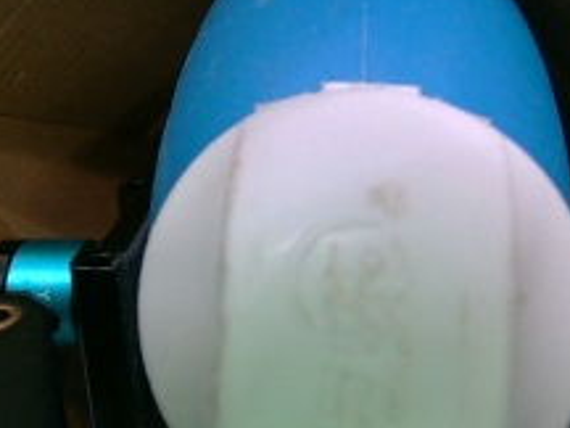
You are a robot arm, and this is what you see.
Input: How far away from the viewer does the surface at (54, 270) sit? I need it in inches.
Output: 3.1 in
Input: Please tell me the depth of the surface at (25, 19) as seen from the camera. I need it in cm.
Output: 11.0 cm
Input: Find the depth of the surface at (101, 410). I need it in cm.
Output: 8.1 cm
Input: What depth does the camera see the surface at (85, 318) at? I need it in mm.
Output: 78 mm
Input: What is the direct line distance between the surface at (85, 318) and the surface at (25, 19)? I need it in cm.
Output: 6.5 cm
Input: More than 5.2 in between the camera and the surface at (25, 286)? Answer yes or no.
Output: no
